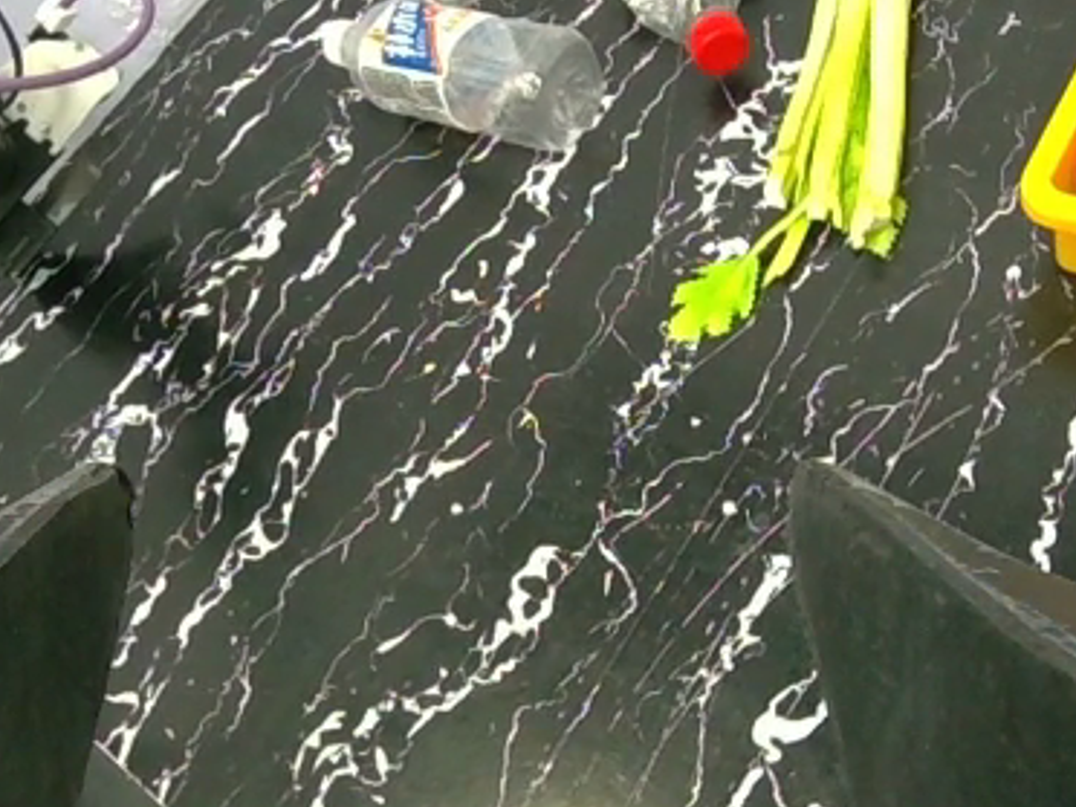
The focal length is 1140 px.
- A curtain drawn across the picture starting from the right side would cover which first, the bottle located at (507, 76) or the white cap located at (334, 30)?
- the bottle
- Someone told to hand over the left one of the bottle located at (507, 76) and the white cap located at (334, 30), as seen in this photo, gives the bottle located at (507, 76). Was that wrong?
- yes
